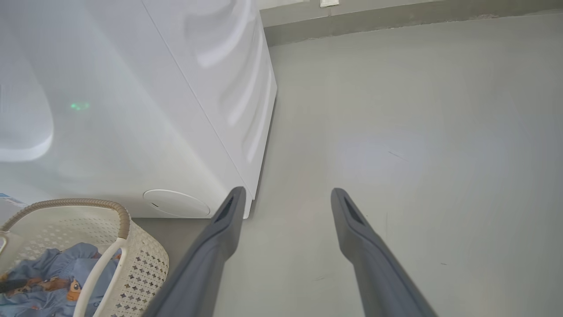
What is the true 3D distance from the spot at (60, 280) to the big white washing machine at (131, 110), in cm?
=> 31.4 cm
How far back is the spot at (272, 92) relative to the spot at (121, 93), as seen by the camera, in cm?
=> 38.1 cm
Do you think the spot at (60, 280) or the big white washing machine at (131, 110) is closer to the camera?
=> the big white washing machine at (131, 110)
